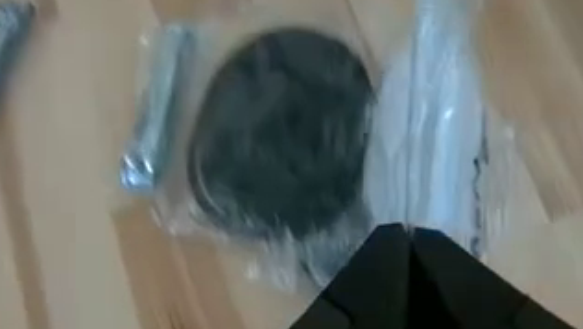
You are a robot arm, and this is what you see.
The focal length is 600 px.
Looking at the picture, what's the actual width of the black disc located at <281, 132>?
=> Something like 7.6 cm.
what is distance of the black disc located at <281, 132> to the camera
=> It's 25.6 cm away.
